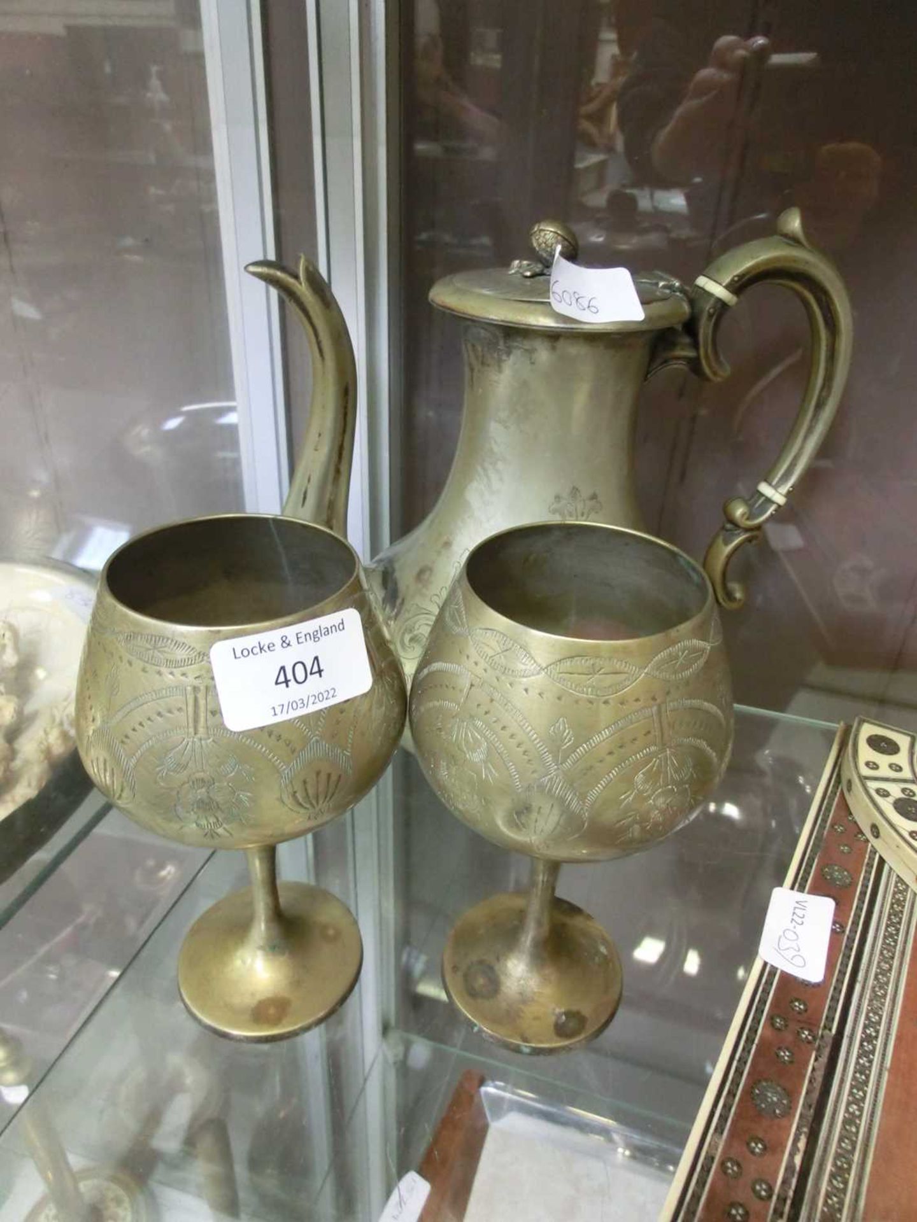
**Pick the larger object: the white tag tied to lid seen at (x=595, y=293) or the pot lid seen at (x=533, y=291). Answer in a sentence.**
In actual size, the bigger of the pot lid seen at (x=533, y=291) and the white tag tied to lid seen at (x=595, y=293) is the pot lid.

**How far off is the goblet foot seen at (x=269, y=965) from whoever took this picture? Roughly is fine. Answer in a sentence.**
The goblet foot seen at (x=269, y=965) is at a depth of 47 cm.

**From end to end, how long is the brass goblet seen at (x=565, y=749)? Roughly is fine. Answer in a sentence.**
The object referred to as the brass goblet seen at (x=565, y=749) is roughly 16 cm long.

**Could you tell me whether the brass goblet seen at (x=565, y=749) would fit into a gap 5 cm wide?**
No.

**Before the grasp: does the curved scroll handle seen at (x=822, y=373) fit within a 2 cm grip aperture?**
No.

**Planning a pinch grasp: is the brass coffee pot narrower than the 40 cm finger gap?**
Yes.

